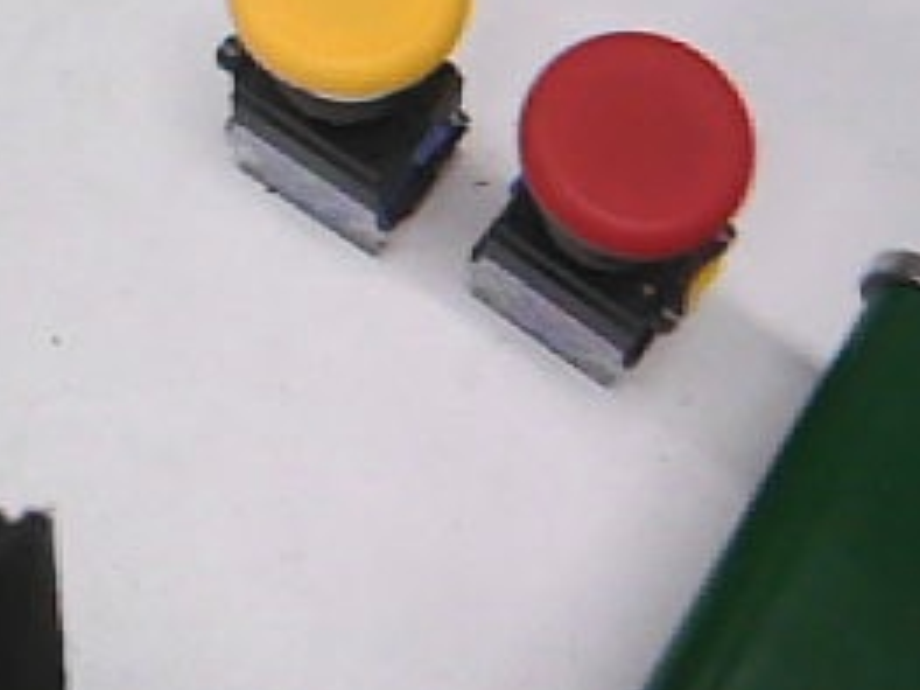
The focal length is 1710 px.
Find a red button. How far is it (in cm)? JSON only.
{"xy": [631, 120], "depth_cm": 26.8}
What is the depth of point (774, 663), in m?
0.25
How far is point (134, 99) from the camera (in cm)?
33.4
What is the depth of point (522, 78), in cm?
34.8
